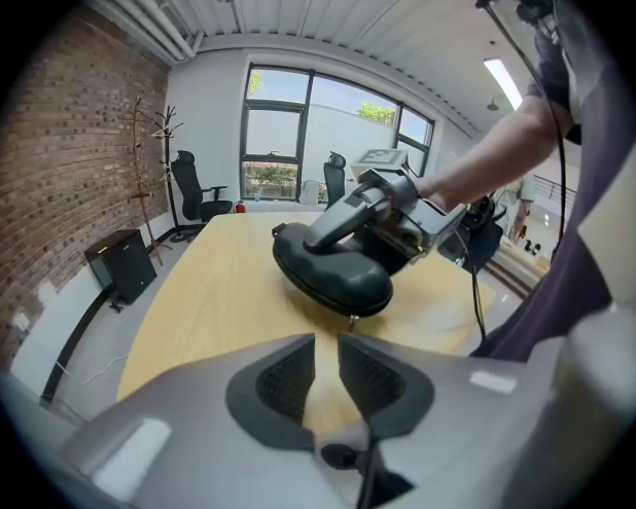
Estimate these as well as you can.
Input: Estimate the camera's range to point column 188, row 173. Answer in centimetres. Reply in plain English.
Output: The camera is 135.4 cm from point column 188, row 173.
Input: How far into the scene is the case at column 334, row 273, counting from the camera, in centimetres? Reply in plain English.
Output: Somewhere near 13.5 cm.
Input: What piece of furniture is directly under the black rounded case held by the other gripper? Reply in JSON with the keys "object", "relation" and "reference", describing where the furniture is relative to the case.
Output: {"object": "table", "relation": "under", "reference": "black rounded case"}
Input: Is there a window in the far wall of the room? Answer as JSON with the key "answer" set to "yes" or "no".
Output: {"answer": "yes"}
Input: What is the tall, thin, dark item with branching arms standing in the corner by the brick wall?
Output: It looks like a coat stand.
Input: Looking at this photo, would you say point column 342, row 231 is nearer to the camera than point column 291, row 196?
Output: yes
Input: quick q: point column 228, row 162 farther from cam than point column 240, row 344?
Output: yes
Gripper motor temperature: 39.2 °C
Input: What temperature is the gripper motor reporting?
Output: 39.2 °C
